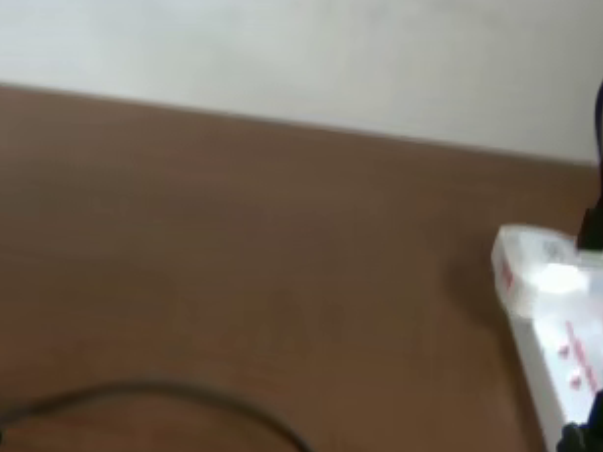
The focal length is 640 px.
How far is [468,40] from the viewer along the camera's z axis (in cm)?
58.2

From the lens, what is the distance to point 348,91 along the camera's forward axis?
61.4 cm

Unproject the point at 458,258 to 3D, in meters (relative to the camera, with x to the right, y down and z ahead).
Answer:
(0.112, 0.023, 0.459)

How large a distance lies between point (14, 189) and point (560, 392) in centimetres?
38.0

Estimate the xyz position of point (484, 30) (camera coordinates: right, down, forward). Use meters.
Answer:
(0.167, -0.179, 0.577)

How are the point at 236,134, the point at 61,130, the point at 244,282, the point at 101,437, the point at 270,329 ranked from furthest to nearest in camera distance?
the point at 236,134 > the point at 61,130 > the point at 244,282 > the point at 270,329 > the point at 101,437

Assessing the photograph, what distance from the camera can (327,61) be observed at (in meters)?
0.599

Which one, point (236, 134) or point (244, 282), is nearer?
point (244, 282)

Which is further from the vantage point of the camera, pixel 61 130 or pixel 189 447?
pixel 61 130

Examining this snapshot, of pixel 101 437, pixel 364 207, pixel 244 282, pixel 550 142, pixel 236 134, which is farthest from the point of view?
pixel 550 142

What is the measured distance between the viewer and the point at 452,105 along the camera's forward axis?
0.616m

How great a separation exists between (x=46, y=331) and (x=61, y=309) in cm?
1.9

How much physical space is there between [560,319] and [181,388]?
0.209m

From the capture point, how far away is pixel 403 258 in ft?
1.476

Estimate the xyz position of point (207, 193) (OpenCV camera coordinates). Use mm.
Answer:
(-73, -25, 492)

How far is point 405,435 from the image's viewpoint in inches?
12.56

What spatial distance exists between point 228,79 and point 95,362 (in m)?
0.354

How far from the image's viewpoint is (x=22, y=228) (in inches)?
16.56

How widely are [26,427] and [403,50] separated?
449mm

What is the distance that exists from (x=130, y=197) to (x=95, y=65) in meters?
0.208

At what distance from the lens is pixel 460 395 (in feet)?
1.138

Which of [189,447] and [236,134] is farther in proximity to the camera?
[236,134]

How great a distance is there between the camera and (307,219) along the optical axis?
0.480 metres
